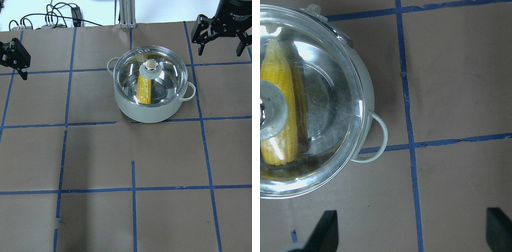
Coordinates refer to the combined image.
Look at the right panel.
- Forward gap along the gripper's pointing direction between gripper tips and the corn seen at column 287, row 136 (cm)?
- 17.8 centimeters
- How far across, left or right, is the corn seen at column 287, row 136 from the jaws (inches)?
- Left 6.2 inches
